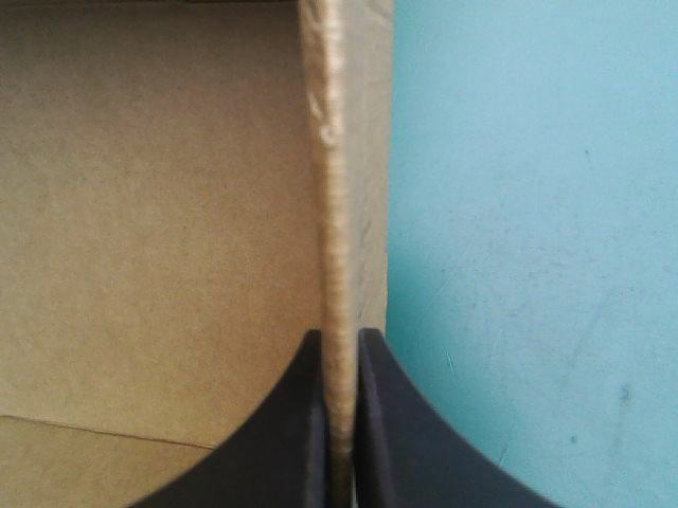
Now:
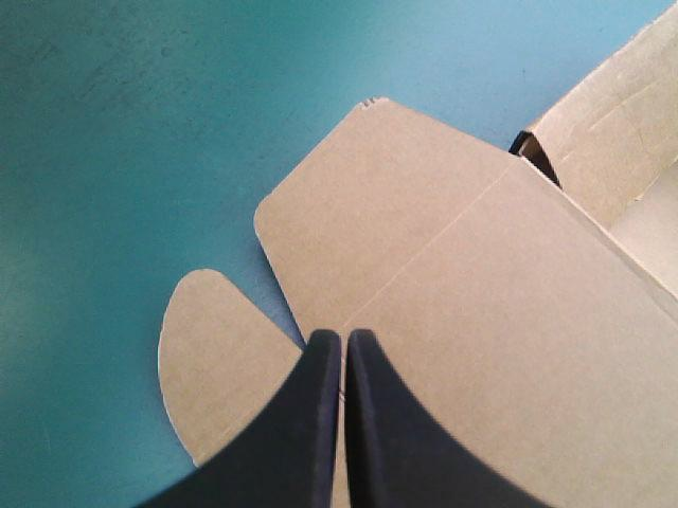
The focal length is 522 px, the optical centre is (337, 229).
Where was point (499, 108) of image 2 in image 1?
[570, 219]
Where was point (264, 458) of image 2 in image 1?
on the gripper
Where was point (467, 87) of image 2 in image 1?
[519, 201]
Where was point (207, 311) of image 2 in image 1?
out of view
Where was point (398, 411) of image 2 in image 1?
on the gripper
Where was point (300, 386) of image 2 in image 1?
on the gripper
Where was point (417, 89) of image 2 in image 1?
[455, 222]
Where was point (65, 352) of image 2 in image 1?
out of view
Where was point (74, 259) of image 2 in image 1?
out of view
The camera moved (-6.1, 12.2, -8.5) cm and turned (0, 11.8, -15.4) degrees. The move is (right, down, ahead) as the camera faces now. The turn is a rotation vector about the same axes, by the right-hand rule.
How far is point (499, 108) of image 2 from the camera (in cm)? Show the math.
Match in image 1: (570, 219)
Lens distortion: small
Without the rotation = (570, 219) rotated by (0, -11.8, 15.4) degrees = (446, 264)
Parallax in y = 264 − 108 = 156 px
Pixels from centre = 264 − 229 = 35 px
Depth = (focal length × move down − pixels from centre × move ahead) / parallax = (522 × 12.2 − 35 × (-8.5)) / 156 = (6368.4 − (-297.5)) / 156 = 6665.9 / 156 = 42.7 cm
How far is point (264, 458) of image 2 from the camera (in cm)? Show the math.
Match in image 1: it moves with the camera, so can't triangulate
Depth ≈ 7.0 cm
